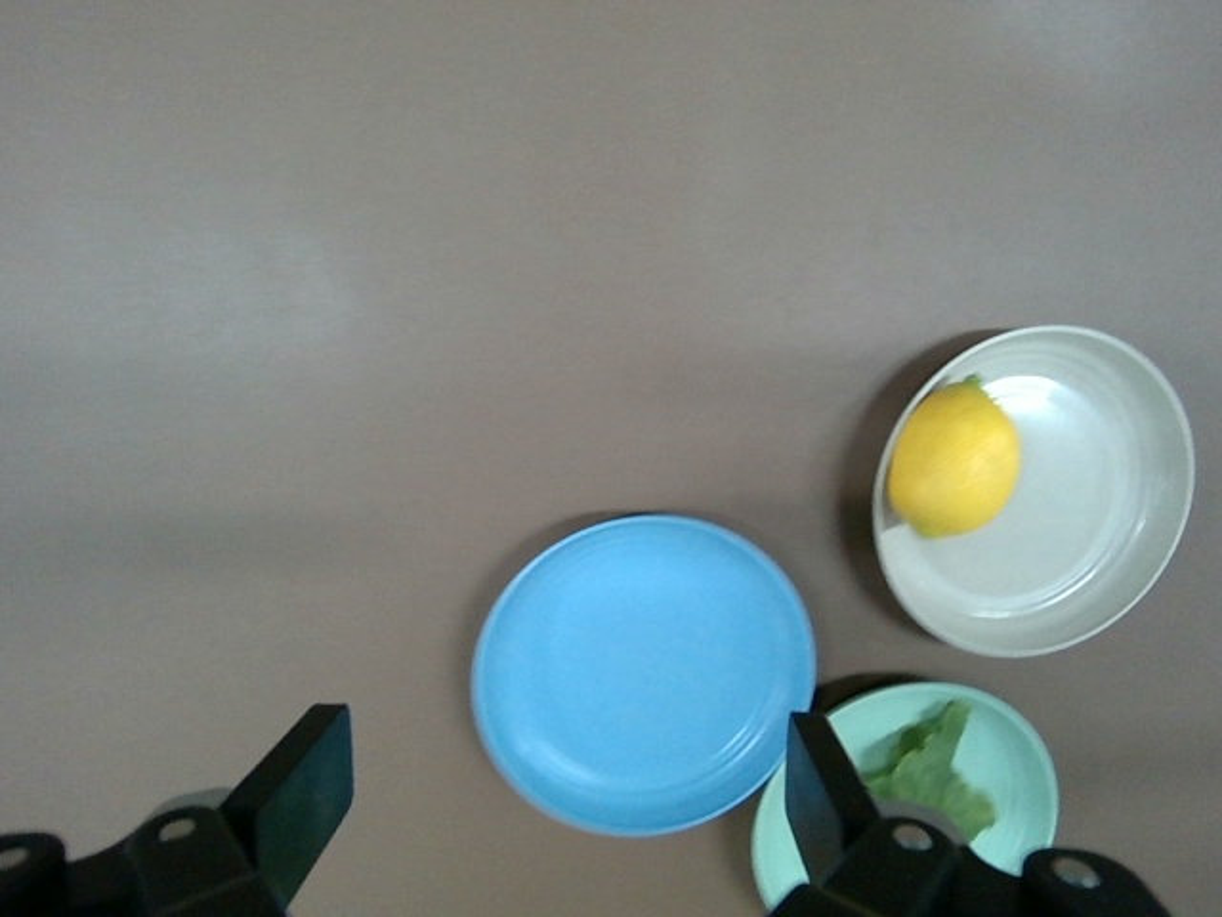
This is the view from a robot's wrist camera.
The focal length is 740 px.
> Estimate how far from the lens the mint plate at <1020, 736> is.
Close to 45.7 cm.
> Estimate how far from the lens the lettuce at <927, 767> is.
Close to 45.6 cm.
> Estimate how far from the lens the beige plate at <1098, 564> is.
Close to 45.2 cm.
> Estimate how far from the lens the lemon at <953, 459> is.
Close to 38.2 cm.
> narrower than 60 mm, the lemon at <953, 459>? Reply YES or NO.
NO
